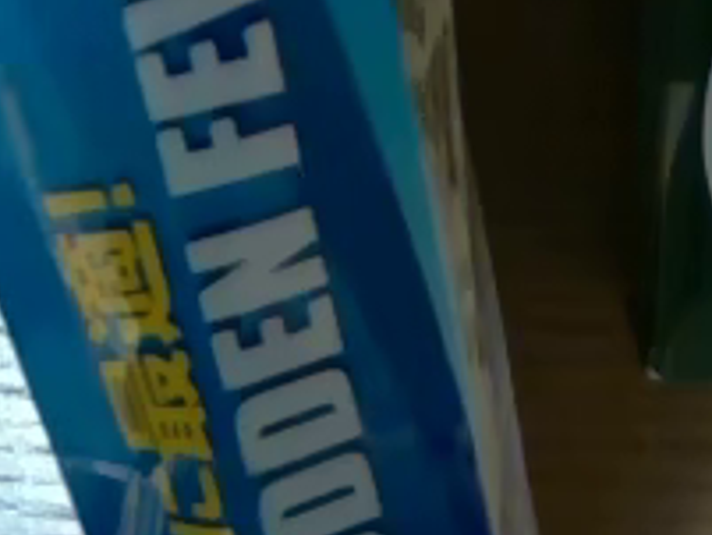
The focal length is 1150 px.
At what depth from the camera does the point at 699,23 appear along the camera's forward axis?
0.12 metres

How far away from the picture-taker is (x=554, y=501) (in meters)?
0.17

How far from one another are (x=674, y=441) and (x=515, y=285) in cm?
3.4

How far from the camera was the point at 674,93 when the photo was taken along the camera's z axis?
0.411 ft

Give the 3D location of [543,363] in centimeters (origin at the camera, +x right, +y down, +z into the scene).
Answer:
(2.6, 1.4, 16.5)

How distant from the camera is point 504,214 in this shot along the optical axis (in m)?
0.16

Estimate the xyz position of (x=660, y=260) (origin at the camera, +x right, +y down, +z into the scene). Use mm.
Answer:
(34, -1, 133)

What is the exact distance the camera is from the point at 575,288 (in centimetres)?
16.0

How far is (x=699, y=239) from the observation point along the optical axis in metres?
0.13

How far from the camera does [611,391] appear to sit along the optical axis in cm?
16.6

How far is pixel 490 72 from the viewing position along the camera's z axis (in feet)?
0.49

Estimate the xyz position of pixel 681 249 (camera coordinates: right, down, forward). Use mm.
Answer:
(36, -2, 131)

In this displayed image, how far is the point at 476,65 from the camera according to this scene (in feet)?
0.49
